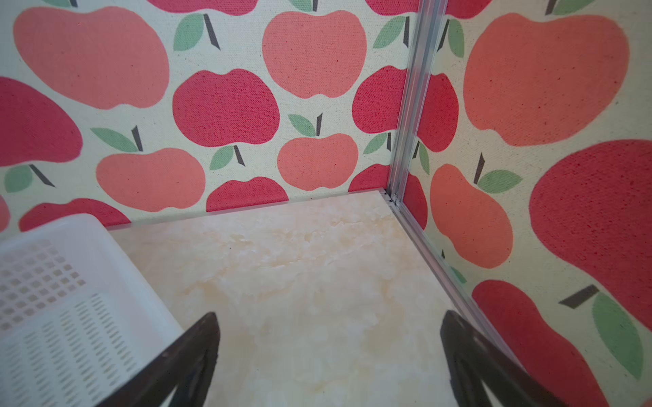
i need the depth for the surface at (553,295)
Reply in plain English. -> The camera sees the surface at (553,295) at a depth of 26.9 centimeters.
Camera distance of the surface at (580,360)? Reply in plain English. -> The camera depth at the surface at (580,360) is 25.1 centimeters.
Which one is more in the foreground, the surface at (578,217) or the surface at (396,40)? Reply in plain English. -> Weighing the surface at (578,217) against the surface at (396,40) for camera distance, the nearer is the surface at (578,217).
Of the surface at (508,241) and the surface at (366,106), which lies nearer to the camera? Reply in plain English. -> Between the surface at (508,241) and the surface at (366,106), the lens is nearest to the surface at (508,241).
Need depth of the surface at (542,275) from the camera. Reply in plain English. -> From where the picture was taken, the surface at (542,275) is about 27.9 centimeters away.
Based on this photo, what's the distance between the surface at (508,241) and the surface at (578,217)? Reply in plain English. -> The segment joining the surface at (508,241) and the surface at (578,217) has a length of 8.9 centimeters.
